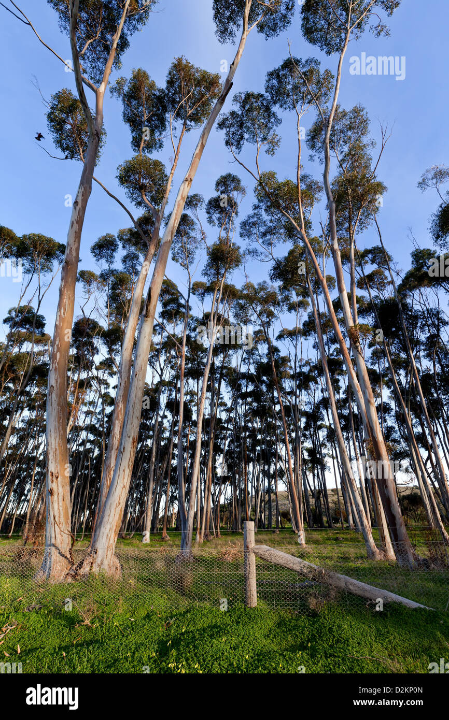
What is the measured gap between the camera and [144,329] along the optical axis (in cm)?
700

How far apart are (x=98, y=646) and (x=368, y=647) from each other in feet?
8.38

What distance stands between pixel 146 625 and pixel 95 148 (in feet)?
30.0

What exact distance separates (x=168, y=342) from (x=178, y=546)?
36.0ft

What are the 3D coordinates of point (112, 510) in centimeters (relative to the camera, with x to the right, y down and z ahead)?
(-204, 274, 577)

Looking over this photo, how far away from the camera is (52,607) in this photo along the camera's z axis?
4.11 m

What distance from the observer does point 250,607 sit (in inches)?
152

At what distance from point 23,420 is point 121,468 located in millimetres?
24085

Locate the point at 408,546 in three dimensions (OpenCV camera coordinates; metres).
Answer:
(3.72, 3.78, 6.42)

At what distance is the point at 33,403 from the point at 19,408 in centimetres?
202

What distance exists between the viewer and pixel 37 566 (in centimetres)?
557

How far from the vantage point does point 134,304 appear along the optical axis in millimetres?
8195

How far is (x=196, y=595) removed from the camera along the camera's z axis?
4.36 m

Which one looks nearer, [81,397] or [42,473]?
[81,397]

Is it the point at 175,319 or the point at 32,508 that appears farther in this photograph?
the point at 32,508

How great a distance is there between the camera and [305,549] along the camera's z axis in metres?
6.23

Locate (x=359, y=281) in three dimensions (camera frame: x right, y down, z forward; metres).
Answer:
(6.89, -4.05, 16.25)

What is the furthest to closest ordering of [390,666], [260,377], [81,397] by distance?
1. [260,377]
2. [81,397]
3. [390,666]

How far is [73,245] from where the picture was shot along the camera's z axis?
22.4ft

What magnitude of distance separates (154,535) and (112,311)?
532 inches

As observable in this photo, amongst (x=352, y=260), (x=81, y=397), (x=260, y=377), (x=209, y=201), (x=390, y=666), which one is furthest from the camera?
(x=260, y=377)

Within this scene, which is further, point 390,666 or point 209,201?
point 209,201

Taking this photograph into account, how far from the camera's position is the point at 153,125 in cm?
1162
